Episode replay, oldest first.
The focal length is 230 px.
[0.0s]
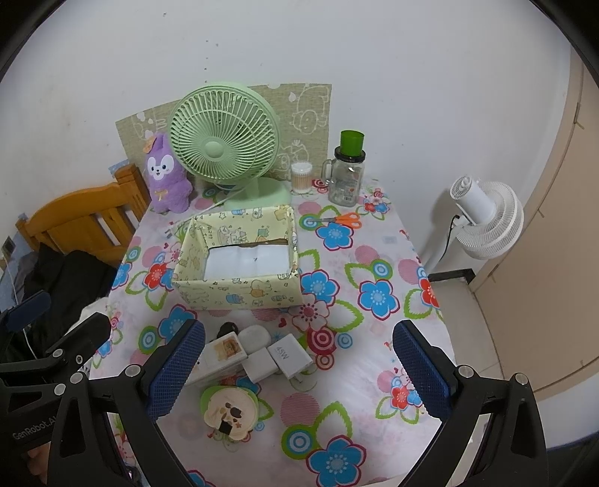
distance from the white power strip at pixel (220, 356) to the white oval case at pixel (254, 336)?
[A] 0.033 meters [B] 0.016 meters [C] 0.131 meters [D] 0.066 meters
[D]

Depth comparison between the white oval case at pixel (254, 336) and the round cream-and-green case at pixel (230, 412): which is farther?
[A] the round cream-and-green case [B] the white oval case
[B]

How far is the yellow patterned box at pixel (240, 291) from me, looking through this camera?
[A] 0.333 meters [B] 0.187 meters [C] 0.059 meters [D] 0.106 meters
[A]

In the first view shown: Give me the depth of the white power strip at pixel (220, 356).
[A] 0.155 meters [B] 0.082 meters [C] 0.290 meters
[C]

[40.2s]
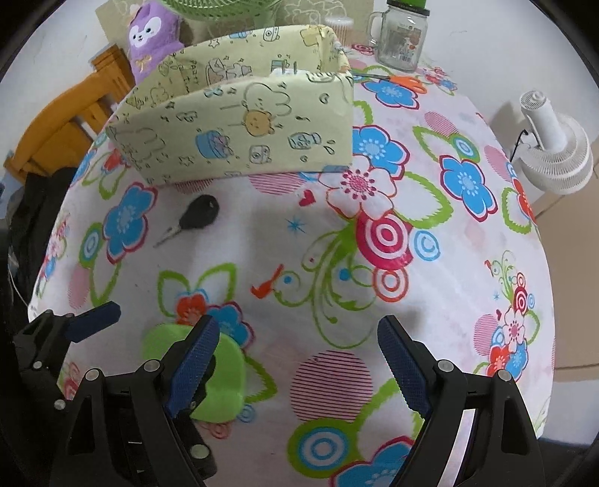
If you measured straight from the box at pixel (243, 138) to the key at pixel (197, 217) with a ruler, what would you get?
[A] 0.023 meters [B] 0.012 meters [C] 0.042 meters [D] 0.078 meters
[D]

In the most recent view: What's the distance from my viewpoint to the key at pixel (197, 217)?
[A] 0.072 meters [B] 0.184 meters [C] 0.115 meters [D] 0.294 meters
[B]

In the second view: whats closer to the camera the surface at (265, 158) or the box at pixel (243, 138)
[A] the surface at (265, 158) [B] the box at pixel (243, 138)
[B]

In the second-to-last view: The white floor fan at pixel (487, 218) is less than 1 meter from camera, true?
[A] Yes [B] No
[A]

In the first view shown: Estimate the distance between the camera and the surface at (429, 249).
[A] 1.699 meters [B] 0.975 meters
[B]

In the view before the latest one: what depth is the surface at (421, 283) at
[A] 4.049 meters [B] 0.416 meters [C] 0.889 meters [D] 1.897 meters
[B]

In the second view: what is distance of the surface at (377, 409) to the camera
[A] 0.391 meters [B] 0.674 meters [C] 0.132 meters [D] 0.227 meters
[C]

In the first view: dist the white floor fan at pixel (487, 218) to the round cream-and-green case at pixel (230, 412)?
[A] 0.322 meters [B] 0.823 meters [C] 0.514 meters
[B]

